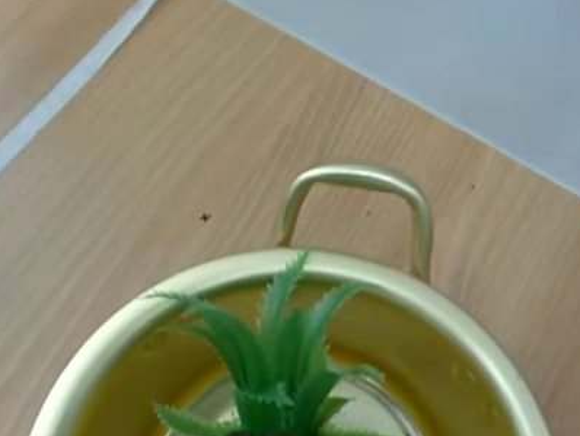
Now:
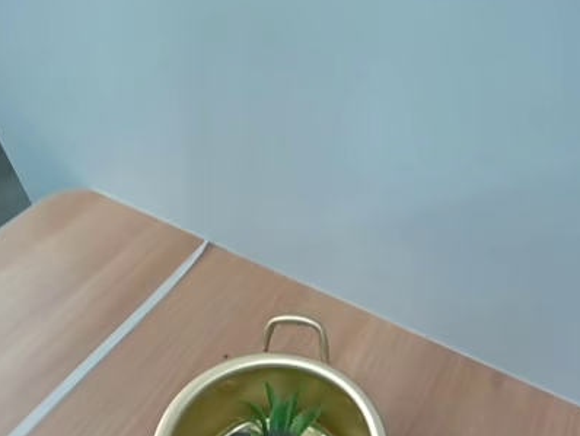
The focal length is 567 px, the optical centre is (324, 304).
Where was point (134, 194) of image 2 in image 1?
out of view
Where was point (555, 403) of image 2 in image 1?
out of view
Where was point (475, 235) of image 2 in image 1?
out of view
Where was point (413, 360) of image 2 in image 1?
[563, 246]
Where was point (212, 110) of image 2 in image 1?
out of view
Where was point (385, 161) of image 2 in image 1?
out of view
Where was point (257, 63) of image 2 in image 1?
out of view
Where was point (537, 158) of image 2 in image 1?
out of view
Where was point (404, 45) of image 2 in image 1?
out of view
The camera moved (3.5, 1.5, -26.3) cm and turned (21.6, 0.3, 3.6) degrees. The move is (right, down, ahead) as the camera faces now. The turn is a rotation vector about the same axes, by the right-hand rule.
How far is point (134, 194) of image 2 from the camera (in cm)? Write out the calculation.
Same point in image 1: out of view, so can't triangulate
Depth ≈ 64.6 cm
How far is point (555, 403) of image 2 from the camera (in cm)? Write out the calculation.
Same point in image 1: out of view, so can't triangulate
Depth ≈ 50.8 cm
